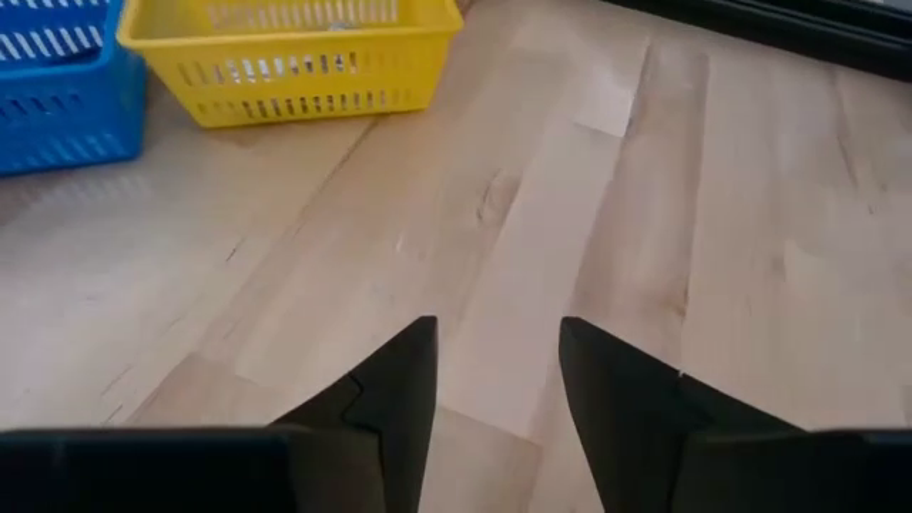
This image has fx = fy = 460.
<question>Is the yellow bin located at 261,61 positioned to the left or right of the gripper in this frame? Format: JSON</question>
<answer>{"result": "left"}</answer>
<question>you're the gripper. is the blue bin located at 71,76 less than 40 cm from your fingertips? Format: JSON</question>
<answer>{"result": true}</answer>
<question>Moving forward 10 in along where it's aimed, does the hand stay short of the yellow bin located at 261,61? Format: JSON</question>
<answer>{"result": false}</answer>
